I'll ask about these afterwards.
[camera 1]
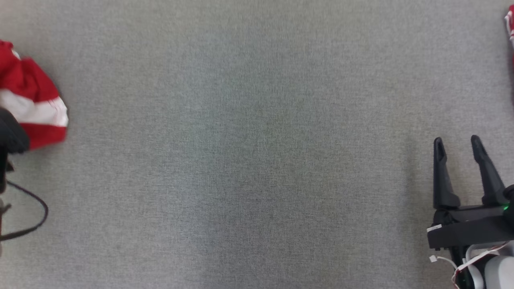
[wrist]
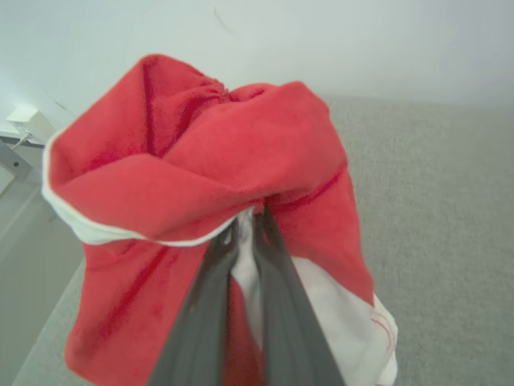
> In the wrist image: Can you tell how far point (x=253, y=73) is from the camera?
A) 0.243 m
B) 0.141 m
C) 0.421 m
C) 0.421 m
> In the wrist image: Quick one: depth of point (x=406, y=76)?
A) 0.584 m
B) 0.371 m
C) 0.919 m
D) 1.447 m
B) 0.371 m
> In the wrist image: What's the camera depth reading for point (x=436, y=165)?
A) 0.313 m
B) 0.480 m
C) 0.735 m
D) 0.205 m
D) 0.205 m
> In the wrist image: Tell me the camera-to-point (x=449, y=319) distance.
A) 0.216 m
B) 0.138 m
B) 0.138 m
